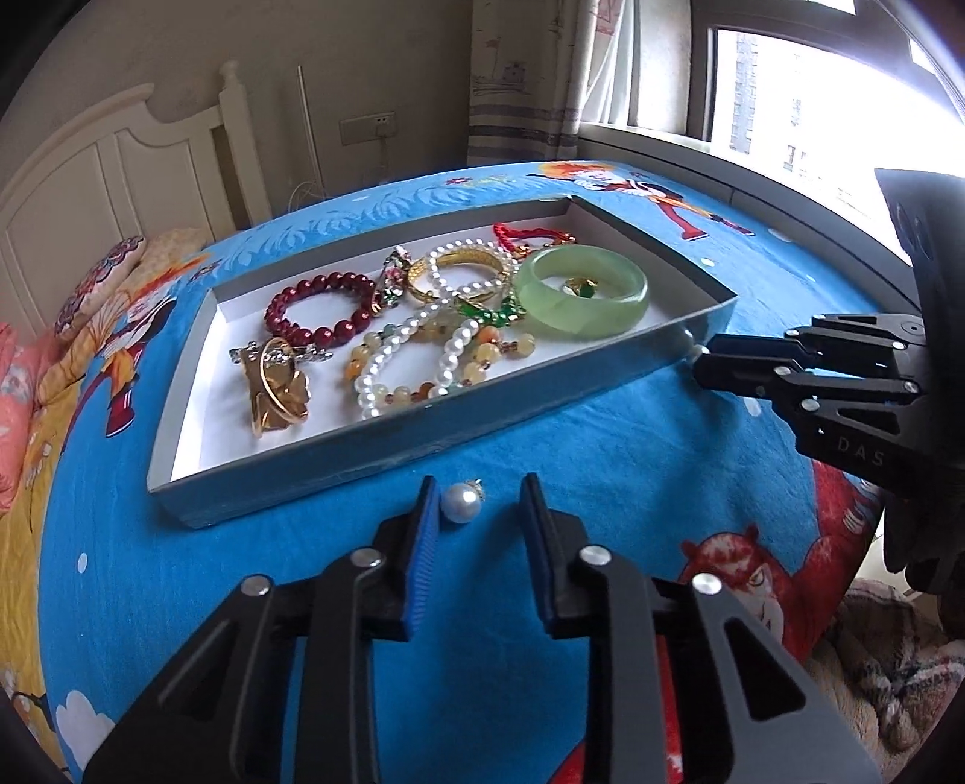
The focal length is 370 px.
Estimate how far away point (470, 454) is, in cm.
14.5
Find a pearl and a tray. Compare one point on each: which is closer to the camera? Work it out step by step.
Pearl: at (460, 502), depth ≈ 12.1 cm
Tray: at (205, 456), depth ≈ 14.2 cm
Compare the depths: 12.1 < 14.2
Closer: pearl
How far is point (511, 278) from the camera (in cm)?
21.7
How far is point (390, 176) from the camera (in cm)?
102.1
